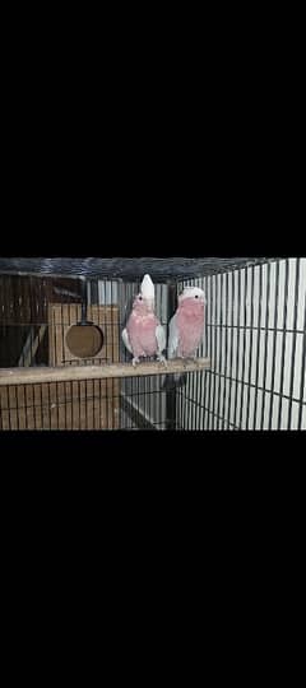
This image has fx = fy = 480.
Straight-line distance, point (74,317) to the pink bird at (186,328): 0.43 m.
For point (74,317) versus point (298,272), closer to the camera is point (298,272).
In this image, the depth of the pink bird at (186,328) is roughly 1.47 m.
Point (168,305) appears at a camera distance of 1.68 m.
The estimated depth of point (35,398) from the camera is 1.84 m.
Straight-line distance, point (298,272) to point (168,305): 0.62 m.
